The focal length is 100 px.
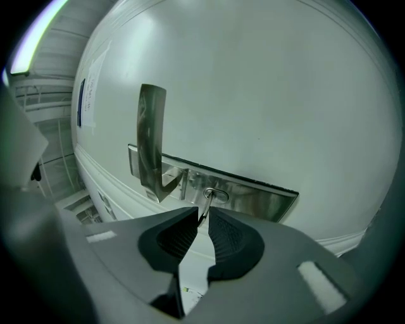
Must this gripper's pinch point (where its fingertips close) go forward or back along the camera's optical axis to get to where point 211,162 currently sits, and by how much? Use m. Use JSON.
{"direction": "forward", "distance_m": 0.025}

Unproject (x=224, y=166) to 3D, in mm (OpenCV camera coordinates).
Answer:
(28, 7, 127)

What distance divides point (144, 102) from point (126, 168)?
199 mm

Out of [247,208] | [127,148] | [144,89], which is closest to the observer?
[144,89]

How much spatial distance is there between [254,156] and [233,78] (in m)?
0.099

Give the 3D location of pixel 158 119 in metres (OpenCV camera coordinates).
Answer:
(-0.045, -0.041, 0.087)

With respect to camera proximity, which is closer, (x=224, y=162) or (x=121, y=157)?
(x=224, y=162)

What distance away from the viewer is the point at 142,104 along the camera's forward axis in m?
0.069

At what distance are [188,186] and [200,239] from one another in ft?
0.435

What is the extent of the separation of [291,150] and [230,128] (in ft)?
0.272

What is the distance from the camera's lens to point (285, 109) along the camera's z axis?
8.2cm

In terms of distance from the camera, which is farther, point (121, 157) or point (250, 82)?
point (121, 157)

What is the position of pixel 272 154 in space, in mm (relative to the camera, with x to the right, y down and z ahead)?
(85, -7, 103)

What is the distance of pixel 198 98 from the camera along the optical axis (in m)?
0.110

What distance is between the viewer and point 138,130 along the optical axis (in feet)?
0.266

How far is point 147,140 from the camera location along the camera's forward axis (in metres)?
0.086

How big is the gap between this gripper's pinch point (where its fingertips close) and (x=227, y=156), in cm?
7.2

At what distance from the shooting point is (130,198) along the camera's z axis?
0.218m

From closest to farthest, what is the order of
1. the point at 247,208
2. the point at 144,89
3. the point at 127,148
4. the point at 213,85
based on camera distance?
the point at 144,89 < the point at 213,85 < the point at 247,208 < the point at 127,148

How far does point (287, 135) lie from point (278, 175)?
0.168 feet

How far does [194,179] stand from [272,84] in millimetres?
164

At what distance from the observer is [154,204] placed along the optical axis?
196 millimetres

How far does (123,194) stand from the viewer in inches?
8.90

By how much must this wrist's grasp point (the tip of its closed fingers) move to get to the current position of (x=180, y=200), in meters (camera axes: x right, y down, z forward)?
(-0.036, 0.020, 0.060)

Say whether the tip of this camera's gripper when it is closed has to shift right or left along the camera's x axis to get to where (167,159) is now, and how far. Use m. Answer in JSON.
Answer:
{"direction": "left", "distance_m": 0.051}

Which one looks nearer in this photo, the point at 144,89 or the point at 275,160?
the point at 144,89

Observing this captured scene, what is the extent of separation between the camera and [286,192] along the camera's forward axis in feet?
0.369
